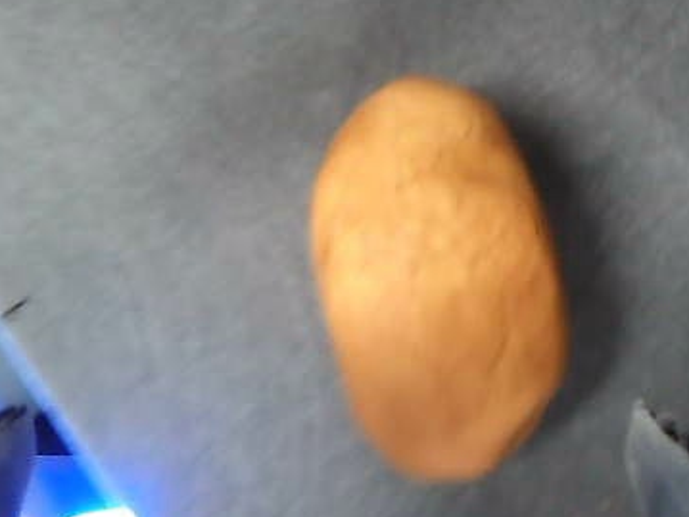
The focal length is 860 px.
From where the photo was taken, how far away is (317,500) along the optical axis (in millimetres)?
227

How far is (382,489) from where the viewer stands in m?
0.225

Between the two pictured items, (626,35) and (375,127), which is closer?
(375,127)

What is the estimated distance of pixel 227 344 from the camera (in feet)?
0.774

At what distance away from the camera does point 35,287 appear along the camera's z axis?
0.808 feet

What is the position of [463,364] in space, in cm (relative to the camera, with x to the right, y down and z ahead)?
(2.5, 2.3, 18.5)

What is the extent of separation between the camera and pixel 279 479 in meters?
0.229

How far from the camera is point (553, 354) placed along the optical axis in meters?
0.187

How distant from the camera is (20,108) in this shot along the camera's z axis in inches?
9.99

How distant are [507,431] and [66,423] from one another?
0.407 ft

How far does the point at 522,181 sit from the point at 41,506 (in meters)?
0.128

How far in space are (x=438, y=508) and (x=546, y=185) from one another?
0.088 metres

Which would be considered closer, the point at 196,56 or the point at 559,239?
the point at 559,239

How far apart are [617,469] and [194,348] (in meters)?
0.115

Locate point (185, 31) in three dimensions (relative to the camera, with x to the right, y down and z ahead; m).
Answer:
(-0.046, -0.065, 0.248)

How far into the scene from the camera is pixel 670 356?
0.218 meters

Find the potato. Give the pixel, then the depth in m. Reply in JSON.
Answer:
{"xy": [440, 275], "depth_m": 0.185}

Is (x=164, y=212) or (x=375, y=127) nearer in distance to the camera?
(x=375, y=127)
